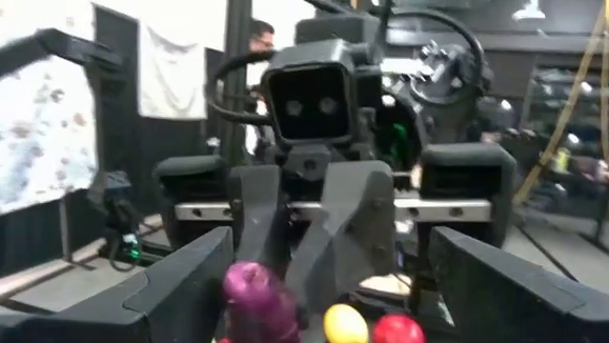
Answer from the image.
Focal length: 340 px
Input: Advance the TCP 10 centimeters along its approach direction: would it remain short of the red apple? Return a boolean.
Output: true
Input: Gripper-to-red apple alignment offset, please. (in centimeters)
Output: Needs 10.9 centimeters right and 29.0 centimeters down to point at the red apple.
